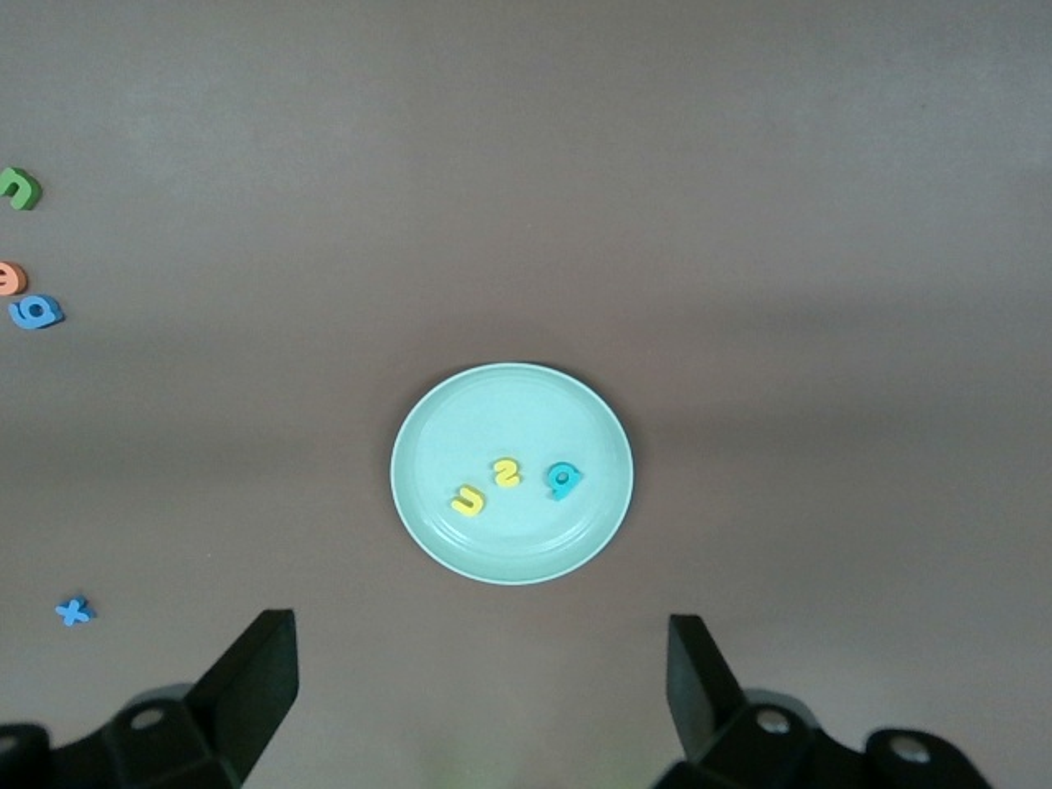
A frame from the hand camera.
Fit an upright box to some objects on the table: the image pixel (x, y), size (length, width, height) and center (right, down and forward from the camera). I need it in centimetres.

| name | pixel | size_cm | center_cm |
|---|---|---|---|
| turquoise plate | [510, 474] | [19.4, 19.1, 1.8] | [-1.1, 6.8, 53.4] |

